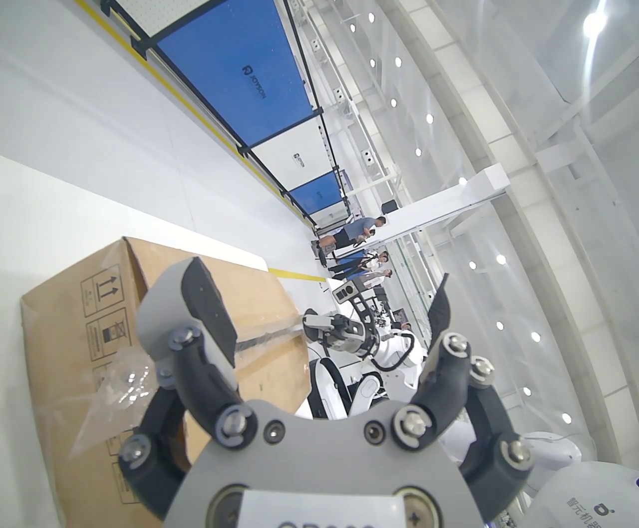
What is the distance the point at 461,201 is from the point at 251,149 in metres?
3.96

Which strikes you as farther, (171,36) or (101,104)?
(171,36)

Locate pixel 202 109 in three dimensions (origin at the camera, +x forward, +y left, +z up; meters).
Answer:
(2.303, 1.232, 1.544)

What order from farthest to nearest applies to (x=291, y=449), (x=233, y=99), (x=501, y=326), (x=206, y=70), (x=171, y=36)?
(x=501, y=326), (x=233, y=99), (x=206, y=70), (x=171, y=36), (x=291, y=449)

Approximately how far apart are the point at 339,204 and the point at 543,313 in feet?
16.14

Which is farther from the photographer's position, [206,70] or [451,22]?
[451,22]

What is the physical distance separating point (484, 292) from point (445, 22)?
5.73 m

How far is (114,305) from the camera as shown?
188 mm

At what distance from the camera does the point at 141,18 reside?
145.5 centimetres

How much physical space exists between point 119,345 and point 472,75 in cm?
622.4

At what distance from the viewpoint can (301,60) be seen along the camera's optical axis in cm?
221.6

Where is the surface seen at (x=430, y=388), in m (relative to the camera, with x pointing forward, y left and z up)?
(0.069, -0.031, -0.037)

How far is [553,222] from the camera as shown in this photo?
13.539 feet

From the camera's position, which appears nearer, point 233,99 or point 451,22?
point 233,99

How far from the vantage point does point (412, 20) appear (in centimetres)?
430.8

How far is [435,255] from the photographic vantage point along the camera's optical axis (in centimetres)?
630.5

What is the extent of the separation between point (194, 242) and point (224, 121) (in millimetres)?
2605

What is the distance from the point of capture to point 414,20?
4324mm

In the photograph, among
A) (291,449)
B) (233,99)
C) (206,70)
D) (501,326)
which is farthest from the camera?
(501,326)

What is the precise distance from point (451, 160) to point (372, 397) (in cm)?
523.0

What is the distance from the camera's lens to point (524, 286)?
4961 mm

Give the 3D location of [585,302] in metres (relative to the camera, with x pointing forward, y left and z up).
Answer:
(3.917, -4.630, -0.695)

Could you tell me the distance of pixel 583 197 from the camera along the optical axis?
147.46 inches
